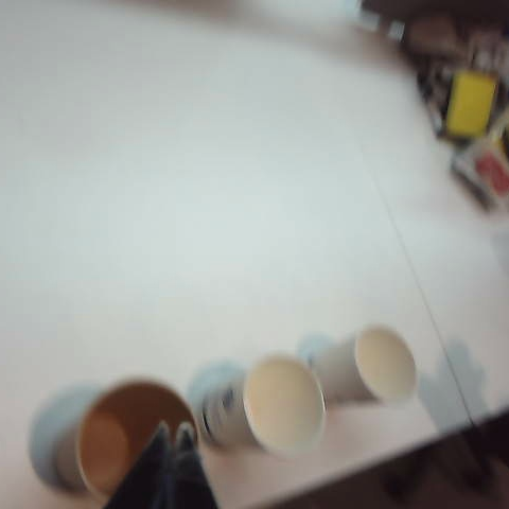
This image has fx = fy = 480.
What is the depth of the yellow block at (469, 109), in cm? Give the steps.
Physical span ≈ 10.6 cm
Opposite edges: (464, 135), (477, 72)
Span in pixels = √((477 - 464)² + (135 - 72)²) = 64 px
Distance from the camera = focal length · physical span / span in pixels = 480 · 10.6 / 64 = 79.5 cm
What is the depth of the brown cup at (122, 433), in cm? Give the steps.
Physical span ≈ 9.5 cm
Opposite edges: (63, 479), (175, 392)
Span in pixels = √((175 - 63)² + (479 - 392)²) = 142 px
Distance from the camera = focal length · physical span / span in pixels = 480 · 9.5 / 142 = 32.1 cm
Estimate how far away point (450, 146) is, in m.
0.842
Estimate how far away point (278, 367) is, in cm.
36.8
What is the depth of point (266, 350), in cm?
46.3
